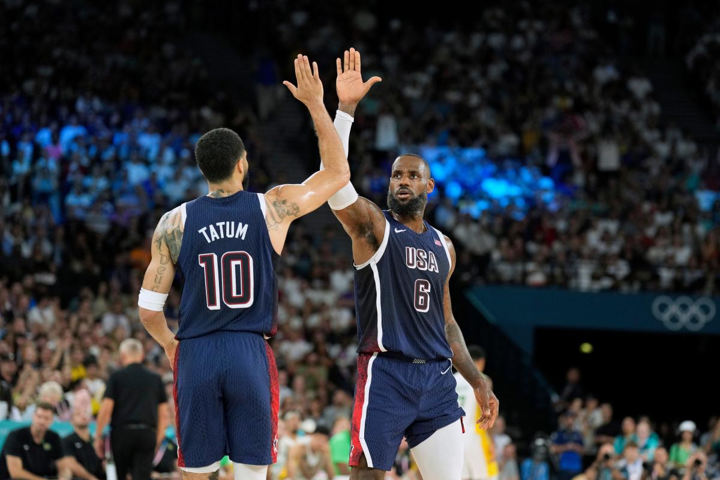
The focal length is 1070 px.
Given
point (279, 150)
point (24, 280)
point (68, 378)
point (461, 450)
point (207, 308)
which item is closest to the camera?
point (207, 308)

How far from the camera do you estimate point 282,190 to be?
6.00 metres

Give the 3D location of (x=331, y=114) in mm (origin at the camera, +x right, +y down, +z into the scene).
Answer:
(-643, -2823, 24250)

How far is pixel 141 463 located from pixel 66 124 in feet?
37.5

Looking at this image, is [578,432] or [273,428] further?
[578,432]

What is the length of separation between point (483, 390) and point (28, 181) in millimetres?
14223

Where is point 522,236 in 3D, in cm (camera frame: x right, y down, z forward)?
(340, -7, 2245)

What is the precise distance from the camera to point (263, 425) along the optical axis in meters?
5.71

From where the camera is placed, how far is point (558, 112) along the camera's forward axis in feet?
86.4

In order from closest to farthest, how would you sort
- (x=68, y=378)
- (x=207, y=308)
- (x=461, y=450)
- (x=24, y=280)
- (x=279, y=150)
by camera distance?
(x=207, y=308), (x=461, y=450), (x=68, y=378), (x=24, y=280), (x=279, y=150)

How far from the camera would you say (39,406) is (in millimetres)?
10922

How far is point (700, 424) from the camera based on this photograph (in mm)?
25141

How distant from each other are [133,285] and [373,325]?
12261 millimetres

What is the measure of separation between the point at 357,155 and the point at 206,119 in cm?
340

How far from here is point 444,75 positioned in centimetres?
2659

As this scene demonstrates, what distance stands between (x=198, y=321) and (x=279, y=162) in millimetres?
18825

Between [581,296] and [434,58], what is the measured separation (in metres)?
8.39

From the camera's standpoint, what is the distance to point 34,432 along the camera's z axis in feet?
36.1

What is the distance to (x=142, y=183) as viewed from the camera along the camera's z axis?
2045cm

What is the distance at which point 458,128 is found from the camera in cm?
2484

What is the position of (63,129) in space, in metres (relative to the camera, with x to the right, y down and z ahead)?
(-5.73, -2.13, 20.75)

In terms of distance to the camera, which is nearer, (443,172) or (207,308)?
(207,308)
